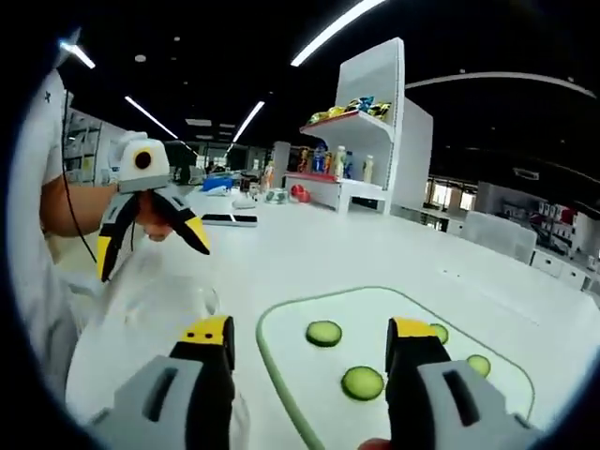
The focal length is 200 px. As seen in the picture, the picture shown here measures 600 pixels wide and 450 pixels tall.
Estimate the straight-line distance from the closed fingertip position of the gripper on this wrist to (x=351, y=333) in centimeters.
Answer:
6.8

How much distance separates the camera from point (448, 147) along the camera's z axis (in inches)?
163.88

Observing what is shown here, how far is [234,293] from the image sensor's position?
0.213 m

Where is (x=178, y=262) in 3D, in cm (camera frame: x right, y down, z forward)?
(-20.2, 5.6, 25.1)

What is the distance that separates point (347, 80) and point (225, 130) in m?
5.236

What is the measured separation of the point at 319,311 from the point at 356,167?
1159 mm

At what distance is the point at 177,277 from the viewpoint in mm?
214

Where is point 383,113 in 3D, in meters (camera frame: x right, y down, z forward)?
(0.434, -0.669, 0.995)

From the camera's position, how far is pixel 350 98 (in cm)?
132.3

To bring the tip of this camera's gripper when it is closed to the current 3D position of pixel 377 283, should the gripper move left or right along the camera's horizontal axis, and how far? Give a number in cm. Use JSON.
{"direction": "right", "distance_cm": 9.0}

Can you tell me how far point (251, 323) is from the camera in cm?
17.1

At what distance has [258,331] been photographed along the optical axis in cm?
15.9

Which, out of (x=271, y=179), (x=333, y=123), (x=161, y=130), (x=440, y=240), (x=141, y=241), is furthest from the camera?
(x=161, y=130)

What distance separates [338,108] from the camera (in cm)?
109.4

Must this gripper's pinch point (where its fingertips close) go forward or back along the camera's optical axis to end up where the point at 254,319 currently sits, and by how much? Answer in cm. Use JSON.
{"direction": "forward", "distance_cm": 5.1}

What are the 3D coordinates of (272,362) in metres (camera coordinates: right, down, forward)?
(-0.030, 0.105, 0.125)

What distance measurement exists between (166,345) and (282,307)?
128 mm

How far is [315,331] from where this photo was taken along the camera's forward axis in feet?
0.528

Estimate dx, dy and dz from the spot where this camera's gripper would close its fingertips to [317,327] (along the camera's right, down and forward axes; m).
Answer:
(-0.005, 0.038, 0.039)

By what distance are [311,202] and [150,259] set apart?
96.1cm

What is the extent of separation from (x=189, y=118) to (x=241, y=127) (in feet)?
5.444

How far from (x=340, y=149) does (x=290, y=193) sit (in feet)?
1.146

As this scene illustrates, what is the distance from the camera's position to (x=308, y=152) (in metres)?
1.353

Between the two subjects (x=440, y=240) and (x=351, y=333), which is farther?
(x=440, y=240)

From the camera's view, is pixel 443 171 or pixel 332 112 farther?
pixel 443 171

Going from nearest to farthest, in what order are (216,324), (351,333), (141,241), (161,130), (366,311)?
(216,324)
(351,333)
(366,311)
(141,241)
(161,130)

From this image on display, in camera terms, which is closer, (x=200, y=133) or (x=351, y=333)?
(x=351, y=333)
